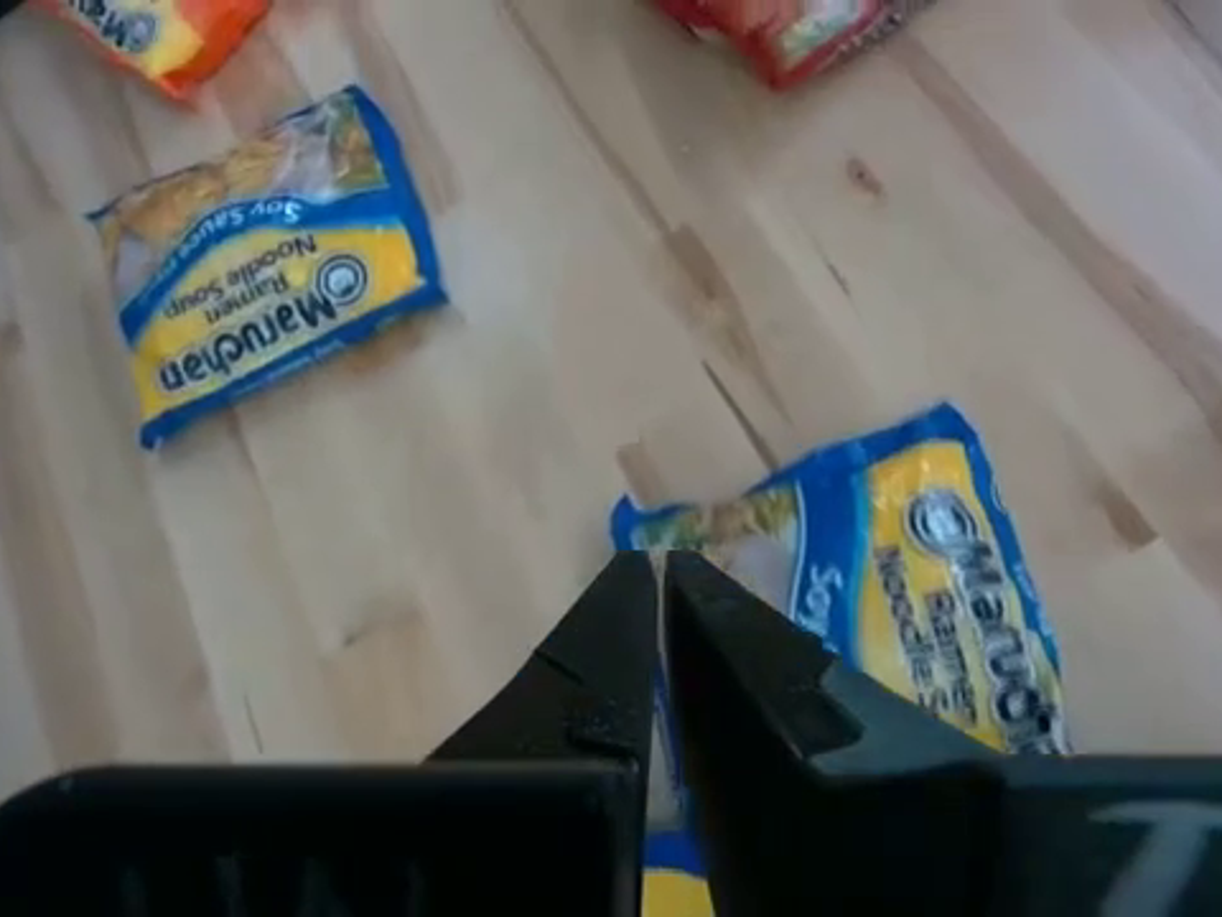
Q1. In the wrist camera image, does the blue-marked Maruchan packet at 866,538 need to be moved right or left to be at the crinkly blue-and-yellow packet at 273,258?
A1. left

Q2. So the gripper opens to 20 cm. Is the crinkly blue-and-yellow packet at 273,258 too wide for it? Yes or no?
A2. no

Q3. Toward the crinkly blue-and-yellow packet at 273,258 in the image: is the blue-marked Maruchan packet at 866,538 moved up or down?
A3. up

